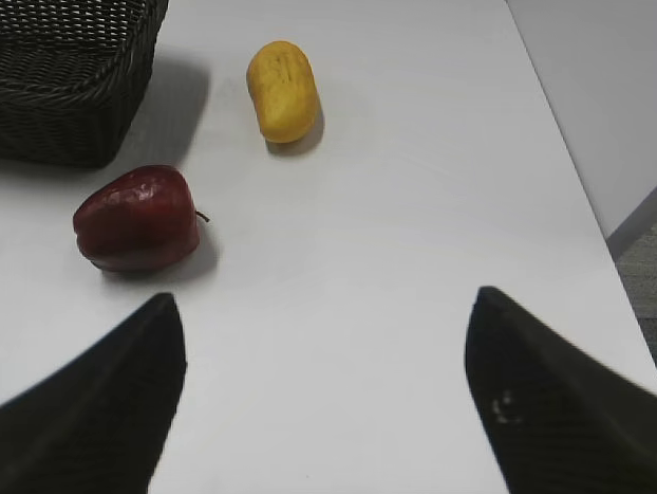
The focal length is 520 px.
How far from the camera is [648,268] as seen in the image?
1.351 m

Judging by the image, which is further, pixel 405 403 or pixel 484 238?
pixel 484 238

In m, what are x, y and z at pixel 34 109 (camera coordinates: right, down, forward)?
(-0.195, -0.091, 0.346)

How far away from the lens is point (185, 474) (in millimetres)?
304

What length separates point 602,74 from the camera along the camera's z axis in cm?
44.6

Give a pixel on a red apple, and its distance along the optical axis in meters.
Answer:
[136, 217], 0.332 meters

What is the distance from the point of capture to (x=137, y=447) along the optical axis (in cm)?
9.7

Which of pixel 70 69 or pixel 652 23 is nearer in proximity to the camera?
pixel 652 23

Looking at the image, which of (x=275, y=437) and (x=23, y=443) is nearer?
(x=23, y=443)

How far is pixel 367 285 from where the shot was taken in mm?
385

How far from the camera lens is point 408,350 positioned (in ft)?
1.168

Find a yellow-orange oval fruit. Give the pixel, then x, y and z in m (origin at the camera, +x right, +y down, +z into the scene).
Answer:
(281, 91), at (-0.040, -0.132, 0.437)

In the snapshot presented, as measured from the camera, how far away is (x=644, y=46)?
39.4cm

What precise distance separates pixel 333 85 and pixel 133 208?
0.876 feet

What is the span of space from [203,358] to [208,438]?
0.051 metres

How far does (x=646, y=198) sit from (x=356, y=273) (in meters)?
0.227

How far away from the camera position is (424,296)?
0.381m

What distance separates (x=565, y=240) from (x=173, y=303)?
0.380 meters

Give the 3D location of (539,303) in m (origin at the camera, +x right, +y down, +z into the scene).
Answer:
(0.155, 0.041, 0.384)
